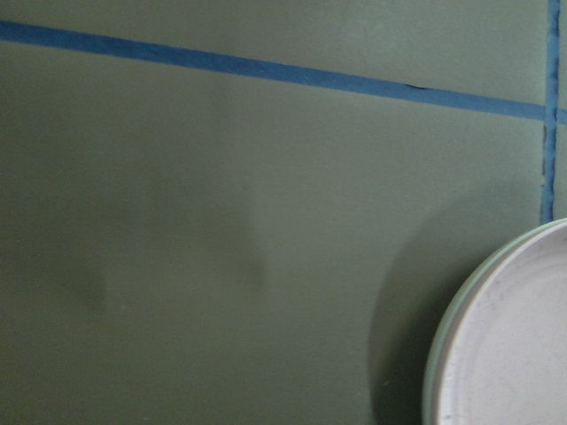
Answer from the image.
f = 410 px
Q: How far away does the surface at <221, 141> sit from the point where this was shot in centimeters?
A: Roughly 22.6 cm.
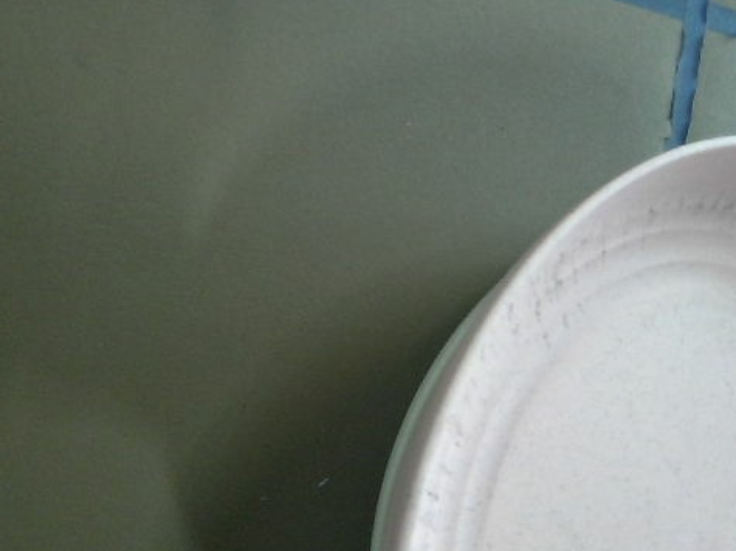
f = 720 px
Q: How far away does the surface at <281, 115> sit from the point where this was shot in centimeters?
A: Roughly 20.8 cm.
